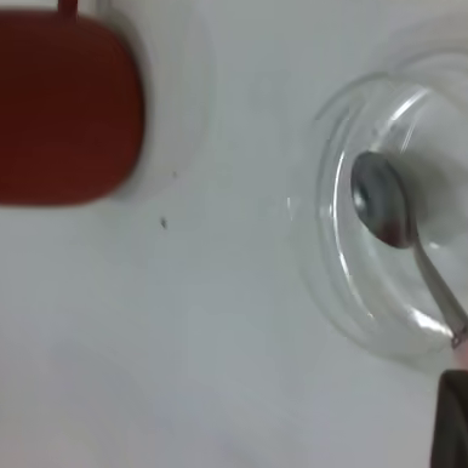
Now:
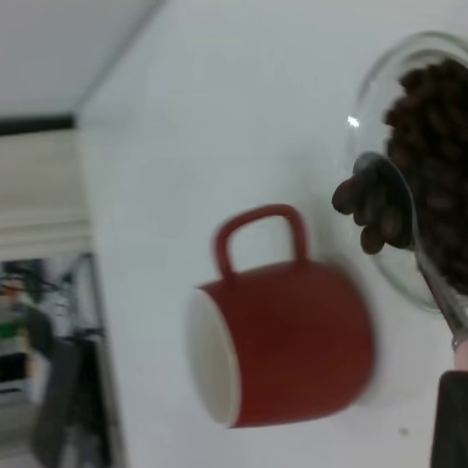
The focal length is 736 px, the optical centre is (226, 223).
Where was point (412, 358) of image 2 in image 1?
[184, 137]
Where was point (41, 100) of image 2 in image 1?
out of view
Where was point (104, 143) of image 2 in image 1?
out of view
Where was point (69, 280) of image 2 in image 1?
out of view
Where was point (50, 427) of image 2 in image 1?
out of view
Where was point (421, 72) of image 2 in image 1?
out of view
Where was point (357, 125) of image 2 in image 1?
out of view
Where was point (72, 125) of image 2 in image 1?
out of view
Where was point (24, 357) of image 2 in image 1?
out of view
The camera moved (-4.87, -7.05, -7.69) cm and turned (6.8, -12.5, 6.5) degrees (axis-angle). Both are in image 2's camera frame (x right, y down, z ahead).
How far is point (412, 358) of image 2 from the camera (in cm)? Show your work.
Same point in image 1: (184, 137)
Lens distortion: small
Without the rotation = (184, 137) rotated by (-6.8, 12.5, -6.5) degrees = (341, 221)
Shift in y = 221 − 358 = -137 px
Pixels from centre = 221 − 223 = -2 px
Depth = (focal length × move down − pixels from centre × move ahead) / shift = (736 × (-7.05) − (-2) × (-7.69)) / (-137) = (-5188.8 − 15.38) / (-137) = -5204.18 / (-137) = 38.0 cm
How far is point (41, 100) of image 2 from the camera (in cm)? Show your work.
Same point in image 1: out of view, so can't triangulate
Estimated depth ≈ 92.0 cm
